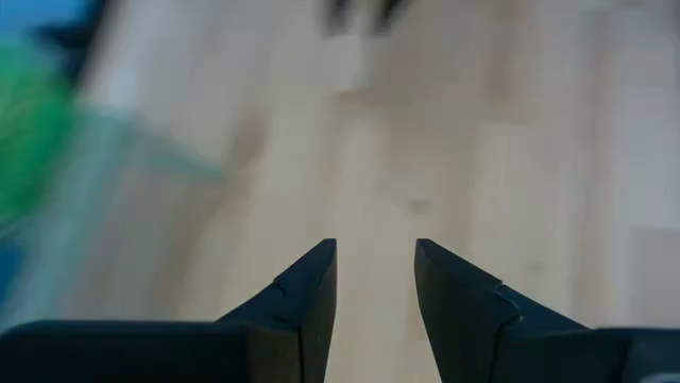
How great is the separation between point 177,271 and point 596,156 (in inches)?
17.44

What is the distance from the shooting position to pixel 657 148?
0.324m

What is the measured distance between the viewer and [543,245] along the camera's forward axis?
12.54 inches

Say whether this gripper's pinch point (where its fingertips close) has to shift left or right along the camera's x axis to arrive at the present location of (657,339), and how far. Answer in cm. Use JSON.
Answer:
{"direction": "right", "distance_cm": 2.2}

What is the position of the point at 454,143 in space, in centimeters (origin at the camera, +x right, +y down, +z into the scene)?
(11.5, -5.4, 35.6)

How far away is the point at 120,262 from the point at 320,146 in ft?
0.852

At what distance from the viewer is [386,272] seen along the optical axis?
13.20 inches

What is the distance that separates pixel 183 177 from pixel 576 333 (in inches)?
16.42

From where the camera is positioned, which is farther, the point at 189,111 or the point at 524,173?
the point at 189,111

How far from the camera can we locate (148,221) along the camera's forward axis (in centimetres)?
39.1

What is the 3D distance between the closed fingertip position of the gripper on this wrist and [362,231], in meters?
0.240

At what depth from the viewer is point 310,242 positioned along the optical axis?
35.5cm

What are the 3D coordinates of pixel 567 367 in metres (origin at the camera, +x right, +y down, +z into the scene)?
(0.029, 0.022, 0.044)

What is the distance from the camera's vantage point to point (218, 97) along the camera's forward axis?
41.8 centimetres

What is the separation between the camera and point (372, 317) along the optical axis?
0.327 metres

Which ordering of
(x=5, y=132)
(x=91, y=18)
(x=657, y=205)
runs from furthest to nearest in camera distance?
(x=91, y=18) > (x=5, y=132) > (x=657, y=205)

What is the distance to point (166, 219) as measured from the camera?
1.273 ft

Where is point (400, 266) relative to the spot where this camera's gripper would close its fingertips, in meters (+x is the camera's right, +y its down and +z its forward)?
(0.045, 0.051, 0.225)

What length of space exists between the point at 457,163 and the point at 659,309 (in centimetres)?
21.0

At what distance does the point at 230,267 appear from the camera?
1.188 ft

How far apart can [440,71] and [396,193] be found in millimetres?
146

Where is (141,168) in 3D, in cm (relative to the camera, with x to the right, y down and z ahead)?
(-24.2, -3.1, 41.0)

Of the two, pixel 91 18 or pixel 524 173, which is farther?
pixel 91 18

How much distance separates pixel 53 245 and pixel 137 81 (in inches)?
8.83

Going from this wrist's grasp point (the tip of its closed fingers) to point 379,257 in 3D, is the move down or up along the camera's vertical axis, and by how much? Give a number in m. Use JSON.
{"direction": "down", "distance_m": 0.043}

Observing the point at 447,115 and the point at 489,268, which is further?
the point at 447,115

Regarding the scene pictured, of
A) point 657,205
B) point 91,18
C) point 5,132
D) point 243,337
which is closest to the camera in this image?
point 243,337
